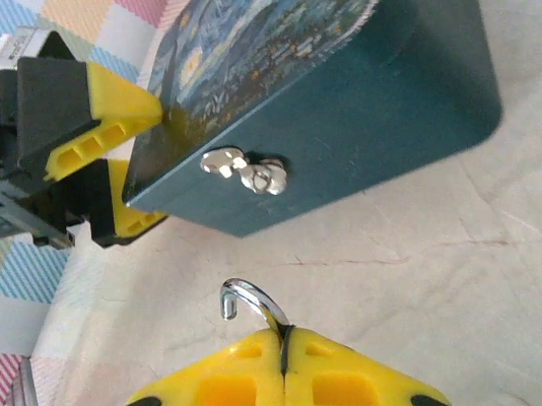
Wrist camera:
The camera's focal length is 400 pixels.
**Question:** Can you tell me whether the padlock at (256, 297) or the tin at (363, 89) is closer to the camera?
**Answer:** Should be the padlock.

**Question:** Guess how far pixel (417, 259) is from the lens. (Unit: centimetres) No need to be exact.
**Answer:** Pixel (417, 259) sits about 15 centimetres away.

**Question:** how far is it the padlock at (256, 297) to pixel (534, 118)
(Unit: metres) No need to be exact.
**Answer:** I'd say 0.11 metres.

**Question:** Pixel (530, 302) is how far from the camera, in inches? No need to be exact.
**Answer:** It's about 5 inches away.

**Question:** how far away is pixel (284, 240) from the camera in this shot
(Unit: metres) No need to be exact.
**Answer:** Depth: 0.22 metres.

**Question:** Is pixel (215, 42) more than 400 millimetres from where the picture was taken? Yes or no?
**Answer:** no

